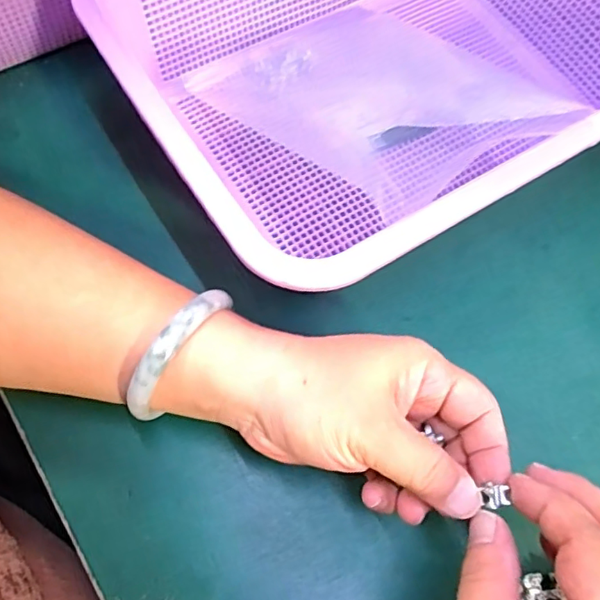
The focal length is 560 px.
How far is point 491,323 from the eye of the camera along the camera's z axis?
1.045 feet

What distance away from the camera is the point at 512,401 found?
0.301 m

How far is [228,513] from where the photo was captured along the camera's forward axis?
263 millimetres

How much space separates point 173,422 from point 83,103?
216 mm

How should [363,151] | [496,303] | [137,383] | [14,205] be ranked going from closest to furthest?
[137,383] < [14,205] < [496,303] < [363,151]

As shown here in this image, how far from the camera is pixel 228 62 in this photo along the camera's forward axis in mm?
369

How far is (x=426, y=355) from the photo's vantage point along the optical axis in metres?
0.235

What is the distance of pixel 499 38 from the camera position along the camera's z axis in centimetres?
41.3

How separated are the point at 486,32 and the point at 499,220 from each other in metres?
0.162

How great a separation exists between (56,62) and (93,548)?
303 millimetres

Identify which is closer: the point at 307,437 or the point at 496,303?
the point at 307,437

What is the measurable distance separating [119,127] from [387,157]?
16.8cm

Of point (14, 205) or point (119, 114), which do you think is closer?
point (14, 205)

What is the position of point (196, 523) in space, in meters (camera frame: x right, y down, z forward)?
(-0.050, 0.108, 0.260)

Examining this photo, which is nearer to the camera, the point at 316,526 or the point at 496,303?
the point at 316,526

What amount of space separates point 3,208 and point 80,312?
6.2cm

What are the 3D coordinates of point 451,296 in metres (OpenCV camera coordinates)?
(0.086, -0.001, 0.322)

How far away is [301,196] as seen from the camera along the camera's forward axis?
1.128ft

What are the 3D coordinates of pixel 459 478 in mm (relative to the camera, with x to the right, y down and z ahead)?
(63, 72, 219)

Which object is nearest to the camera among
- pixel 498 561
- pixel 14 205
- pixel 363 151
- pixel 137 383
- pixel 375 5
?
pixel 498 561

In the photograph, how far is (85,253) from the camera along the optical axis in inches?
9.68

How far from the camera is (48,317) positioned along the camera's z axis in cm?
23.2

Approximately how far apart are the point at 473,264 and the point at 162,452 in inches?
8.09
